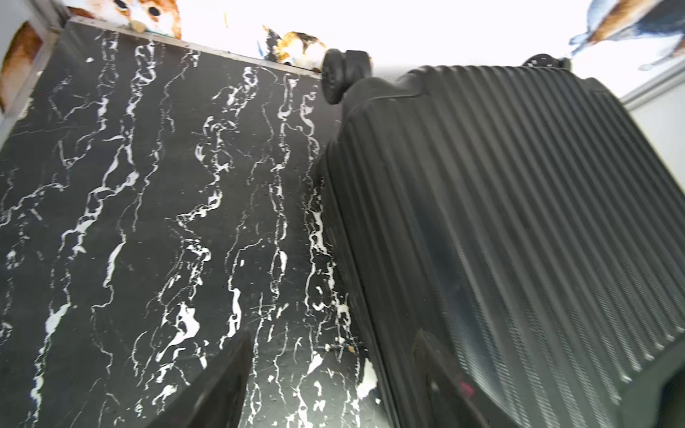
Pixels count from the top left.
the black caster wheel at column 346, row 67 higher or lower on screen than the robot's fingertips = Higher.
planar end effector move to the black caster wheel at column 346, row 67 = Right: 10 millimeters; up: 97 millimeters.
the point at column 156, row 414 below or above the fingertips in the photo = Below.
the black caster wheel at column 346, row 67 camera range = 226 millimeters.
